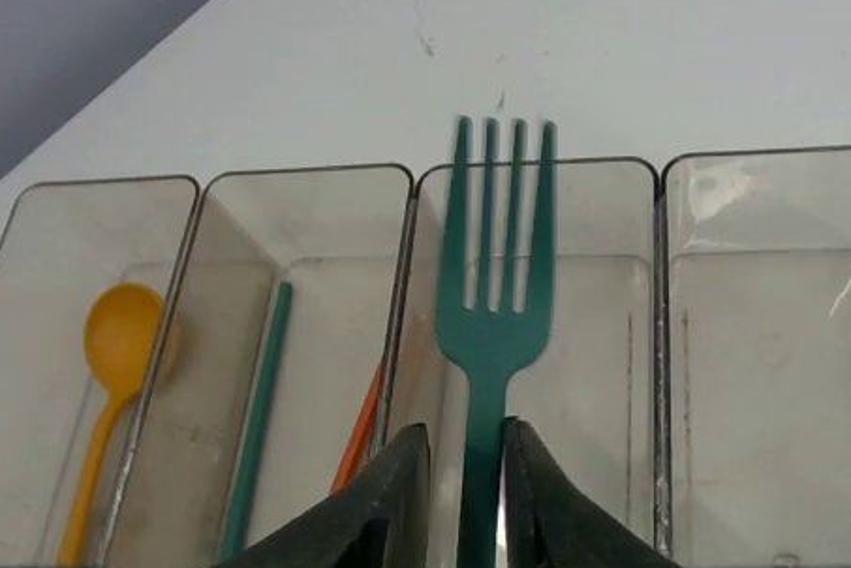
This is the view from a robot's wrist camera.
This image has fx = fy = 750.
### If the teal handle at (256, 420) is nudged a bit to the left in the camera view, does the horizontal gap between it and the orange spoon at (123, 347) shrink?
Yes

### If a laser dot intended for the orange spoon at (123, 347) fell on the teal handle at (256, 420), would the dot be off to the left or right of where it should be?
Right

